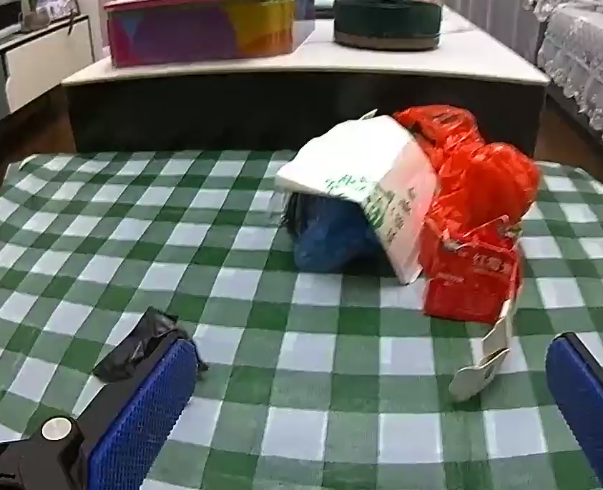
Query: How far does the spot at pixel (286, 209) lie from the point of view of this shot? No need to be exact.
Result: 38 centimeters
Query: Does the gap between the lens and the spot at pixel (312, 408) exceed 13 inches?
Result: No
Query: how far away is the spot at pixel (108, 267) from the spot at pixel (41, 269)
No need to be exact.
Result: 7 centimeters
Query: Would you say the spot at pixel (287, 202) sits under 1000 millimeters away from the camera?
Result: Yes
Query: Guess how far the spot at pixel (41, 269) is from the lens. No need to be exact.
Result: 34 centimeters
